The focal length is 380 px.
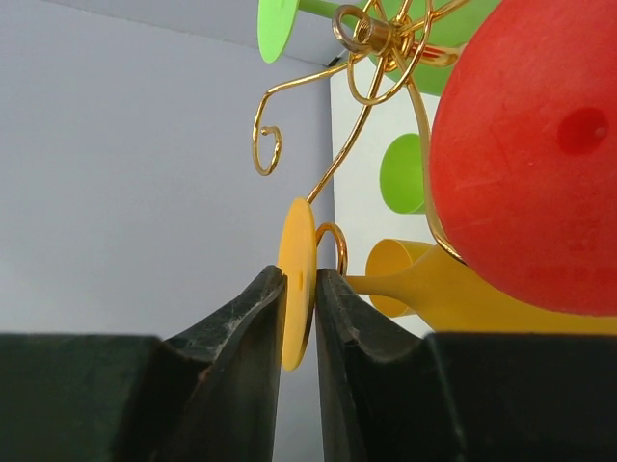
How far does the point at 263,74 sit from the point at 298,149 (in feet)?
0.596

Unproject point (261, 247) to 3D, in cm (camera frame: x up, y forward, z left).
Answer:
(-4.1, 78.7, 9.2)

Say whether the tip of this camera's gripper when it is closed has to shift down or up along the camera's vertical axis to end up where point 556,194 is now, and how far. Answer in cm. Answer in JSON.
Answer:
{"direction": "up", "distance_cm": 2.5}

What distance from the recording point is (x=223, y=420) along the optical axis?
0.057 metres

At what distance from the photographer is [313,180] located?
0.864 m

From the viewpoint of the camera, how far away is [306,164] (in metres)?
0.860

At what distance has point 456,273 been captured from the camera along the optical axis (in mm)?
169

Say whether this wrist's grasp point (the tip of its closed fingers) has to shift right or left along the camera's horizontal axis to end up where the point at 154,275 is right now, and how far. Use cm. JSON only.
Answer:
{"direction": "left", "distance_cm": 27.3}

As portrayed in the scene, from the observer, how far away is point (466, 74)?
0.094 metres

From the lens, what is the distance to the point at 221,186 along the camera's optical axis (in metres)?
0.763

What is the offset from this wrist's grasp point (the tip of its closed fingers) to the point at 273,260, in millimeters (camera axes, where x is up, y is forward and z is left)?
(-49, 647, 66)

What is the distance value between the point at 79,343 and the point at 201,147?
0.765 m

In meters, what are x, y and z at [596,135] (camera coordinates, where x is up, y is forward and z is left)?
(0.018, 0.072, -0.056)

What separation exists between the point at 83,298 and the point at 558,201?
0.712 meters

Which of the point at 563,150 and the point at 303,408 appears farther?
the point at 303,408

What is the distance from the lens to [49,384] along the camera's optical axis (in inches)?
1.20

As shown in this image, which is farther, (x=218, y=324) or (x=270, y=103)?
(x=270, y=103)

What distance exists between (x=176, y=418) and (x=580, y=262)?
7.4cm

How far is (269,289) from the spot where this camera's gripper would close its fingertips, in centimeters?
3.5

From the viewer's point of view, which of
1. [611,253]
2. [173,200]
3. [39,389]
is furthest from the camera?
[173,200]

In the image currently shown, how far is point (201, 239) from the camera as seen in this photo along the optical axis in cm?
73.2

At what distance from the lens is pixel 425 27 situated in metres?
0.144

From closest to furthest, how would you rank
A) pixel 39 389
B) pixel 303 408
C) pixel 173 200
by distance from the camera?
pixel 39 389 < pixel 173 200 < pixel 303 408

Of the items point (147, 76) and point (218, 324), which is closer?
point (218, 324)

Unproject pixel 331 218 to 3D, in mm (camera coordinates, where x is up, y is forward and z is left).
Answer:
(23, 861, -57)

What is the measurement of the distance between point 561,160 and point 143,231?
27.68 inches

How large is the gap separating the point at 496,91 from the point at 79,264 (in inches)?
27.61
